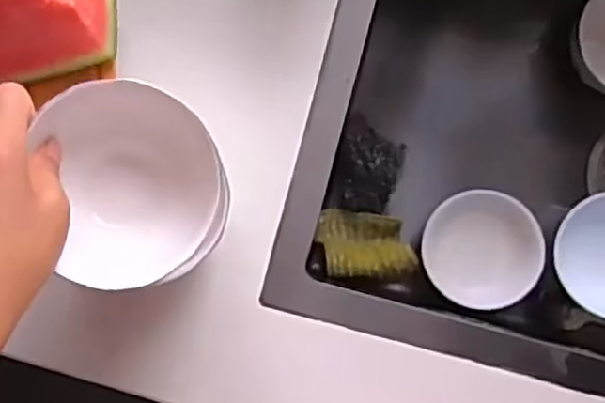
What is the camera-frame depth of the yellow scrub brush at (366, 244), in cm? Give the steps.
Opposite edges: (316, 244), (409, 244)
Real size across the view ≈ 9.0 cm
Size in the image = 409 - 316 = 93 px
Focal length ≈ 710 px
Distance = focal length × real size / size in the image = 710 × 9.0 / 93 = 68.7 cm
